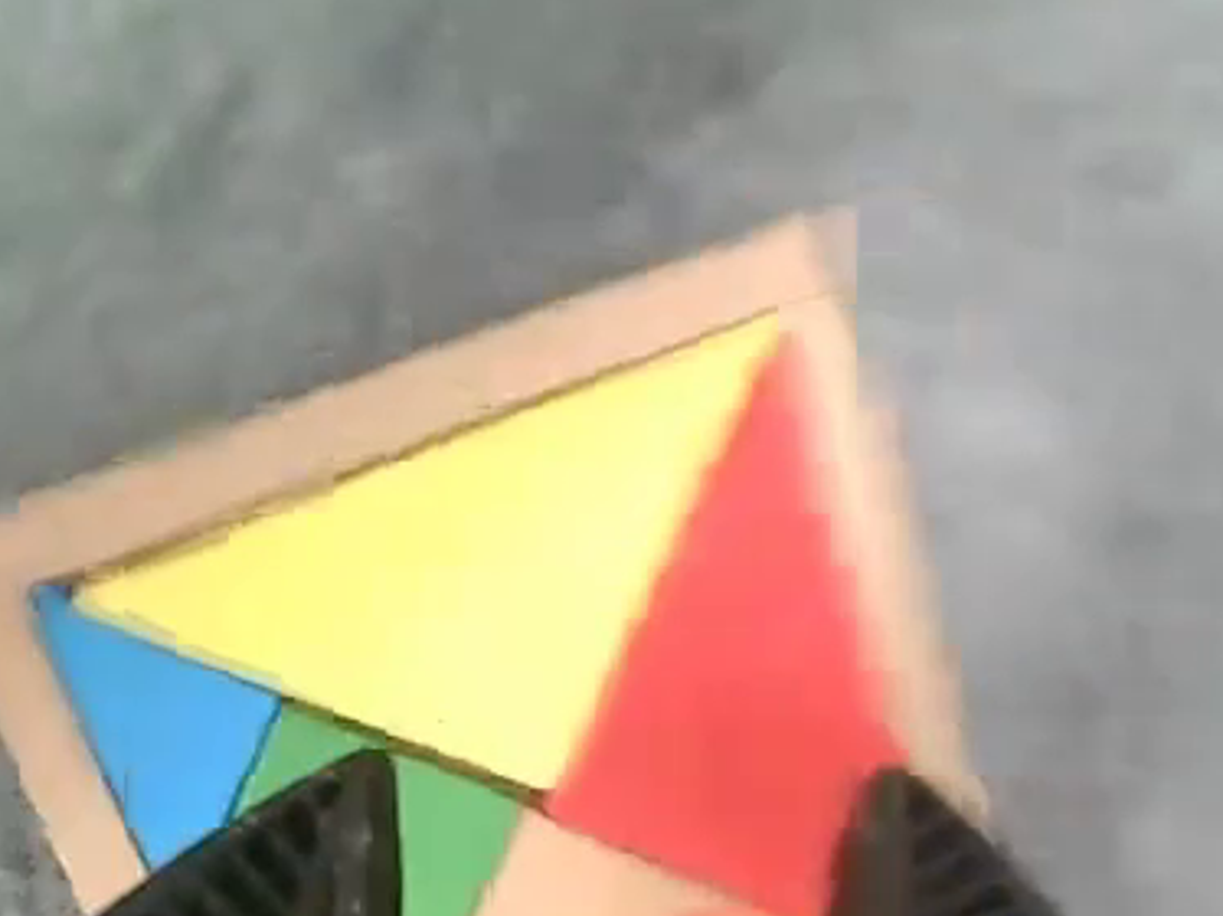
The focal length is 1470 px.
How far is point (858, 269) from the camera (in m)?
0.200
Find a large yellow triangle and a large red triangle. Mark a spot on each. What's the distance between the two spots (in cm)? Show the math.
Large yellow triangle: at (449, 600), depth ≈ 19.1 cm
Large red triangle: at (734, 744), depth ≈ 20.2 cm
Difference in the image plane ≈ 4.3 cm
Depth difference = 20.2 − 19.1 = 1.1 cm
Straight-line distance = √(difference in the image plane² + depth difference²) = √(4.3² + 1.1²) = 4.4 cm
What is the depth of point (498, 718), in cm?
19.6
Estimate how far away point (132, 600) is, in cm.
18.6
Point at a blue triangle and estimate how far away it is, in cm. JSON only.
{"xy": [174, 727], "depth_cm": 18.9}
